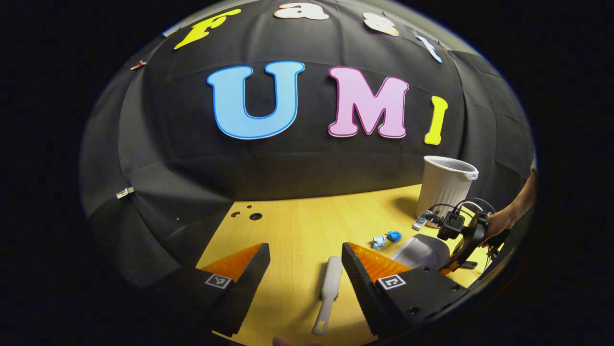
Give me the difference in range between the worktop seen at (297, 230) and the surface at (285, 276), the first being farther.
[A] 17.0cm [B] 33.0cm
[A] 17.0cm
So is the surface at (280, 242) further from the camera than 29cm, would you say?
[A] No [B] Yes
[B] Yes
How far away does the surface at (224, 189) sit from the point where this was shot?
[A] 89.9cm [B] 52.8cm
[B] 52.8cm
